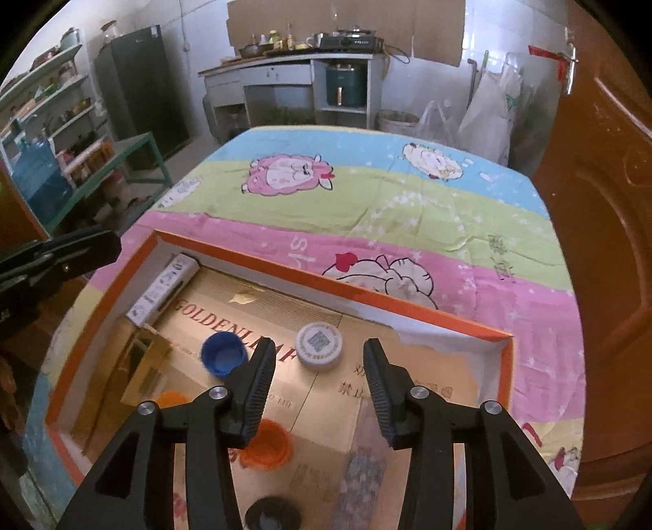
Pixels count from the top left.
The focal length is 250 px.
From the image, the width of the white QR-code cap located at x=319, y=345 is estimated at 2.9 cm.
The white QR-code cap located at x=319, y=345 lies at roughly 14.6 cm from the camera.
